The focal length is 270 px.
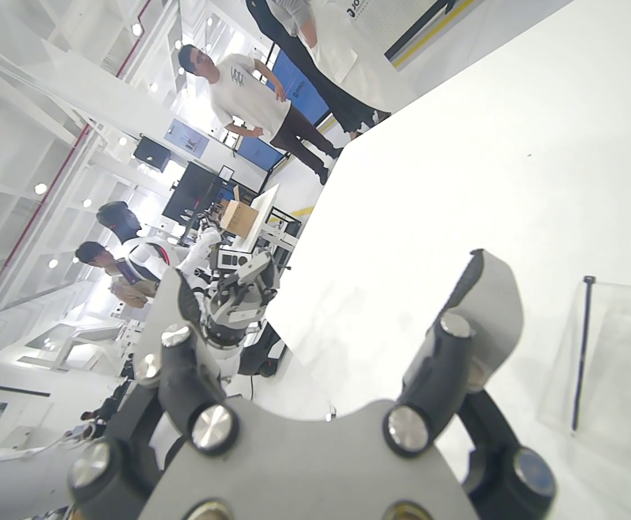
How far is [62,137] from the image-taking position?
403.1 centimetres

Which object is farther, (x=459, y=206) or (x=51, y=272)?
(x=51, y=272)

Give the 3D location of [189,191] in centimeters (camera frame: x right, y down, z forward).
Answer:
(-187.2, -104.8, 386.3)

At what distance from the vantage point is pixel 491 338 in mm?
76

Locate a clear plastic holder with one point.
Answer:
(623, 359)

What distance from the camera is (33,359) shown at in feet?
14.088

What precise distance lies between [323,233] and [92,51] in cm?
546.7

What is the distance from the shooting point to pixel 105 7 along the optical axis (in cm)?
367.3

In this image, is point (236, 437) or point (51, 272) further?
point (51, 272)

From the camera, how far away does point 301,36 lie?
1.290 m

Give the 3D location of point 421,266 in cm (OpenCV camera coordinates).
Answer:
(13.9, 0.8, 32.5)

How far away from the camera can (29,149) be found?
12.099 feet

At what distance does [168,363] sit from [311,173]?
316.0 centimetres

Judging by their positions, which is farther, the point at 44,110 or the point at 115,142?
the point at 115,142

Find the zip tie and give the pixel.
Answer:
(584, 353)

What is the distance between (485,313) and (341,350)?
329 millimetres

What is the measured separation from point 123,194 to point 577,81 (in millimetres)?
6035

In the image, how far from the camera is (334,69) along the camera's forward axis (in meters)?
1.394

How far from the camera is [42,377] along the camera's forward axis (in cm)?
422.9
